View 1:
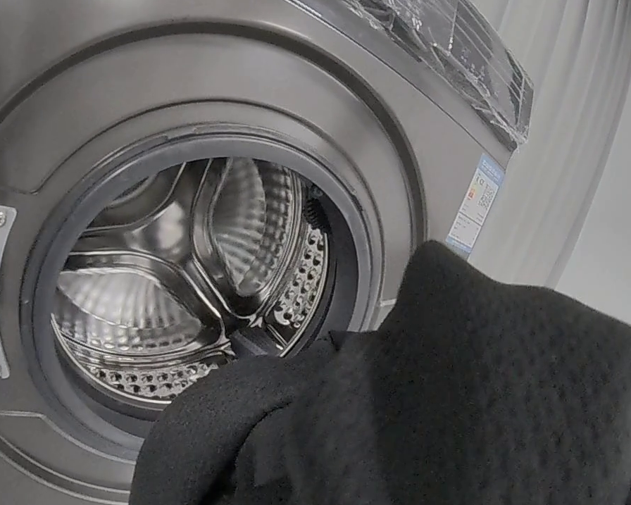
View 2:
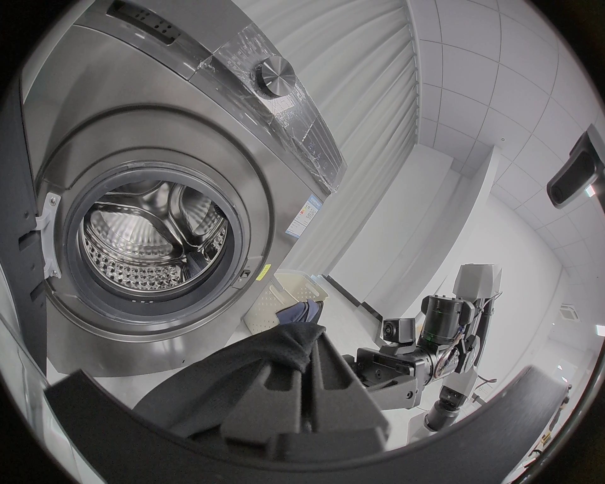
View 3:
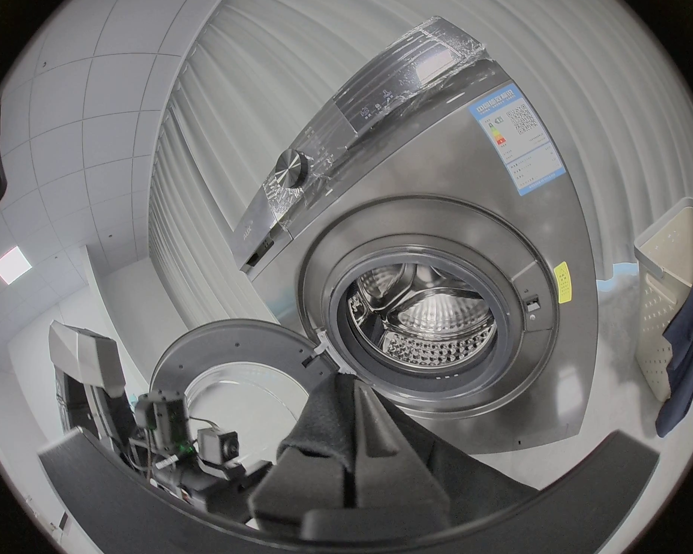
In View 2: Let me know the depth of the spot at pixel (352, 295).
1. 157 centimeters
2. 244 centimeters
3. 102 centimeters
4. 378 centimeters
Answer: 2.
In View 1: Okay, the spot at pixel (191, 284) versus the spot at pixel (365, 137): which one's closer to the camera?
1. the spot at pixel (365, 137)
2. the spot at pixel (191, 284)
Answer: 1.
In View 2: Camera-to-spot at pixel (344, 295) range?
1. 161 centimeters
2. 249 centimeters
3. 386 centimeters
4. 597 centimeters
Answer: 2.
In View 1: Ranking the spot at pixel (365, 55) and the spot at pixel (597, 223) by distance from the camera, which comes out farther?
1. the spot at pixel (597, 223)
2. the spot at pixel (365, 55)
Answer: 1.
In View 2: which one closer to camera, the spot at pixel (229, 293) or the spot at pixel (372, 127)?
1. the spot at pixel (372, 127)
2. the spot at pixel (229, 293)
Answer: 2.
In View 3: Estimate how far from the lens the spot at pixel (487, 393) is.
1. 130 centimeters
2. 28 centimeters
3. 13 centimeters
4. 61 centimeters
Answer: 2.
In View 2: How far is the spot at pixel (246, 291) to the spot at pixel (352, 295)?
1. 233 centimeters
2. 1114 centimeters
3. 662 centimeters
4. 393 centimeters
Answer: 1.
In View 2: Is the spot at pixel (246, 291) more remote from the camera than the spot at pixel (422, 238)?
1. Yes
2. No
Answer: 2.
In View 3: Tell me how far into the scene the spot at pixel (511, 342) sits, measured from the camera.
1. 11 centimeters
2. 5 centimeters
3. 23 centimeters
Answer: 3.
